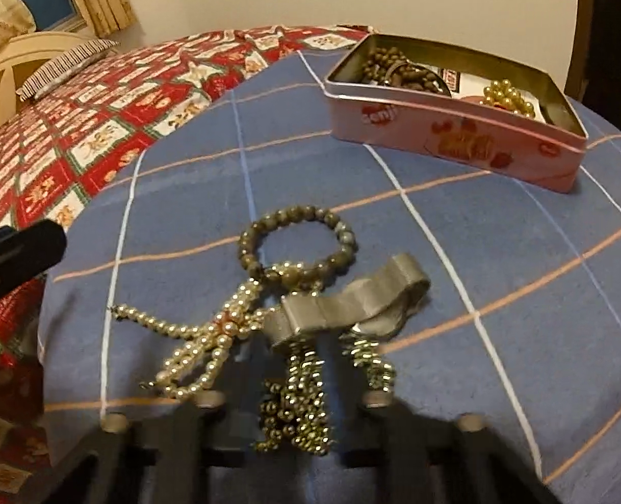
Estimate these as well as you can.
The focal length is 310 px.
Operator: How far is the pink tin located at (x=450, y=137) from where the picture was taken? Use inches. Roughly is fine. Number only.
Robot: 7
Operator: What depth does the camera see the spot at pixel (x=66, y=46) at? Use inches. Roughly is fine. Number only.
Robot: 44
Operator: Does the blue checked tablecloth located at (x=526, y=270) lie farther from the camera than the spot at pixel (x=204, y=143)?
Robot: no
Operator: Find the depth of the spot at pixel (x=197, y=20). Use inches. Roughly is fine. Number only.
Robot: 63
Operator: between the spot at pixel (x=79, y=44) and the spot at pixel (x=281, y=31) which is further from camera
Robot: spot at pixel (x=79, y=44)
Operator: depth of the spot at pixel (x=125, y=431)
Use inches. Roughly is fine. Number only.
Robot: 2
